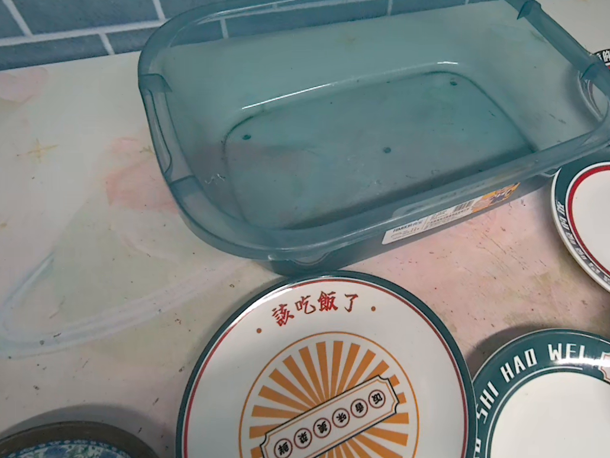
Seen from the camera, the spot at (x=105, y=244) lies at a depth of 351mm.
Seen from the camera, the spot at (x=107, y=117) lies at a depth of 430mm.
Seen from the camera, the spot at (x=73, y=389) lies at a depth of 291mm.
